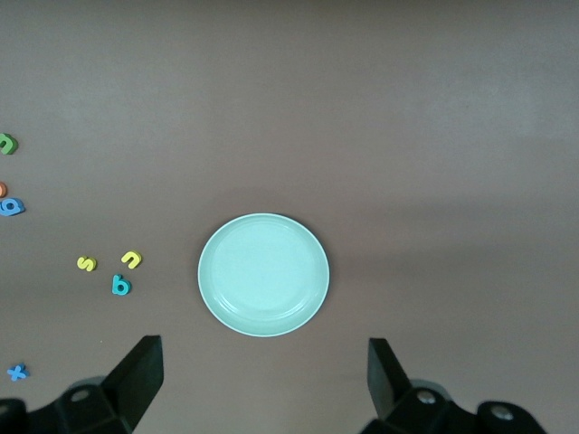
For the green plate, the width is 19.9 centimetres.
